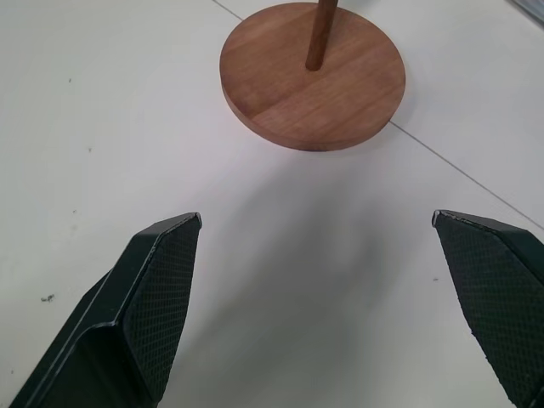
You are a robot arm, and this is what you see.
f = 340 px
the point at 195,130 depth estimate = 21 cm
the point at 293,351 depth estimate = 16 cm
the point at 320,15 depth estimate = 20 cm
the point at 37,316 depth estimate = 16 cm
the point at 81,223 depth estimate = 18 cm
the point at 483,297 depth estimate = 8 cm
